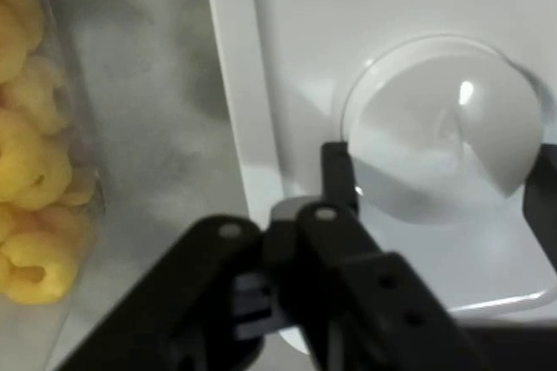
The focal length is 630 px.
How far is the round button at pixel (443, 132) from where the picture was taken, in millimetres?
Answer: Approximately 158 mm.
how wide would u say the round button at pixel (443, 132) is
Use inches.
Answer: It measures about 2.0 in.
